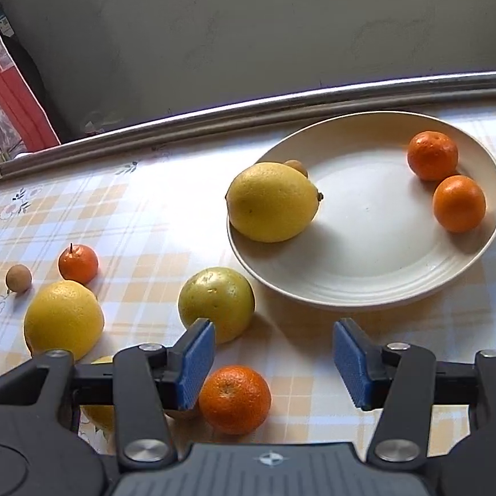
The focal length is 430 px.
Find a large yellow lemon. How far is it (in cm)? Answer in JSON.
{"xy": [273, 201], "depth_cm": 27.3}
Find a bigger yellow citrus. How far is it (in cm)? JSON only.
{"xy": [63, 318], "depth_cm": 25.4}
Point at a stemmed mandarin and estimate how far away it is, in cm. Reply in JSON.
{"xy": [78, 263], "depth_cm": 32.3}
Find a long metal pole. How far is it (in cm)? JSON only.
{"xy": [274, 102], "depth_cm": 41.7}
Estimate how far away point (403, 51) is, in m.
1.296
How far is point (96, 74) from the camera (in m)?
1.494
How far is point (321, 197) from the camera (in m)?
0.292
